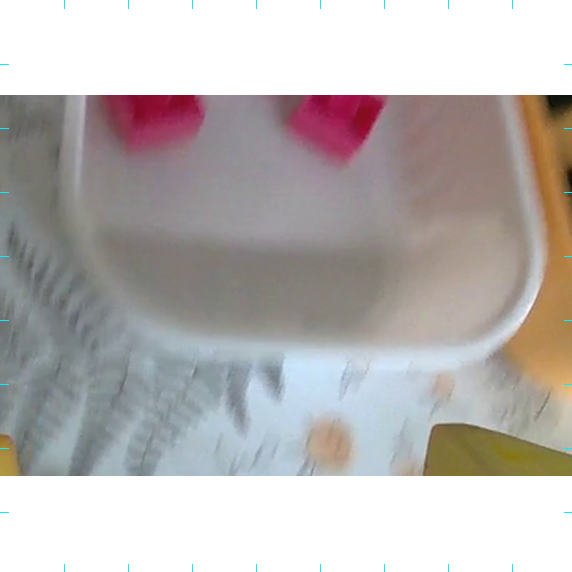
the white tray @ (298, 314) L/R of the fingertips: right
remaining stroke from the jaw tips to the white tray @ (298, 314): 13.8 centimetres
